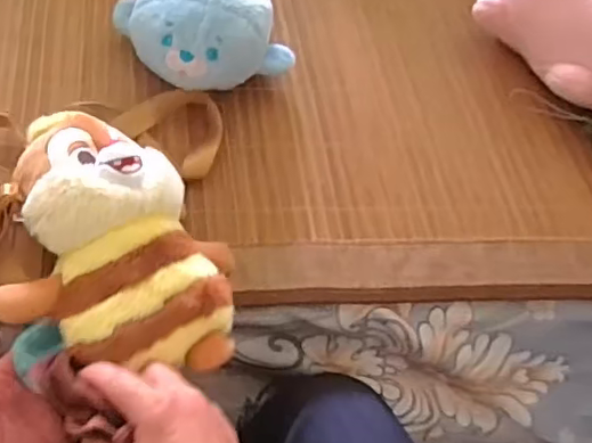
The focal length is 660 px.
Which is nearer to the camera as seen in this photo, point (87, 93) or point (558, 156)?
point (87, 93)

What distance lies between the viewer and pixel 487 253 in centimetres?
64.3

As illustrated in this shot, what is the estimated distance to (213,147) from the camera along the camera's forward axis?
0.601 m

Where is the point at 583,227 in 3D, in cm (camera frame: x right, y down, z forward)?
(26.0, 0.0, 68.1)

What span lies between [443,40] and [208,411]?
1.711ft

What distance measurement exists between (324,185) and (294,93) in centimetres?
11.1

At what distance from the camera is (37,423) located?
46.7 cm

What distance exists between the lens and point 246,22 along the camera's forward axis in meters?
0.590

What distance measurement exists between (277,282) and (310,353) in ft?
0.285

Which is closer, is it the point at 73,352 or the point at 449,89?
the point at 73,352

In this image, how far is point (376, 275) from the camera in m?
0.608

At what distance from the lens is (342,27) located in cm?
74.3

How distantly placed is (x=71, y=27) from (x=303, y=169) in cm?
29.0

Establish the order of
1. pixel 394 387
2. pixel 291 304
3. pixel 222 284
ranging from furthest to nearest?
pixel 394 387, pixel 291 304, pixel 222 284

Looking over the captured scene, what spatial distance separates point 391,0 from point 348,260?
35.2 centimetres

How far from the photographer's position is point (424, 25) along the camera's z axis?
77.2cm

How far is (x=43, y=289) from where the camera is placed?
0.456 metres

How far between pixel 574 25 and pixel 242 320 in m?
0.445

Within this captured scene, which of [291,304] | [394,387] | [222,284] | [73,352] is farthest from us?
[394,387]

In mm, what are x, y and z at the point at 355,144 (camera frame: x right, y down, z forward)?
(56, -79, 669)

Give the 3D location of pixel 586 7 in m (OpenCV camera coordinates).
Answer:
(0.281, -0.215, 0.690)

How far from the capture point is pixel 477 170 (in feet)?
2.253
